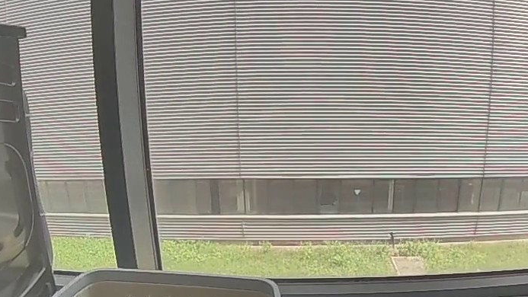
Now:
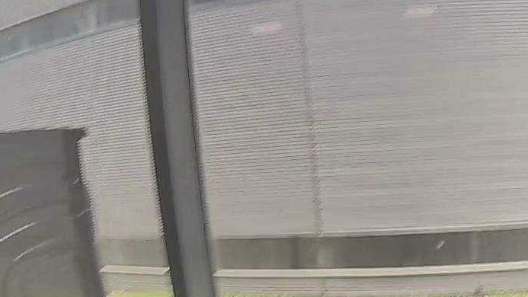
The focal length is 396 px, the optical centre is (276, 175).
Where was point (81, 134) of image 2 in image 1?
[21, 34]
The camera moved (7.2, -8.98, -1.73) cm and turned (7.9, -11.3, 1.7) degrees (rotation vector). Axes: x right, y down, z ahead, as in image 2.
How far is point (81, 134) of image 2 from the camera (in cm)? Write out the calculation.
Match in image 1: (21, 34)
Lens distortion: too large to triangulate
Depth ≈ 96.5 cm
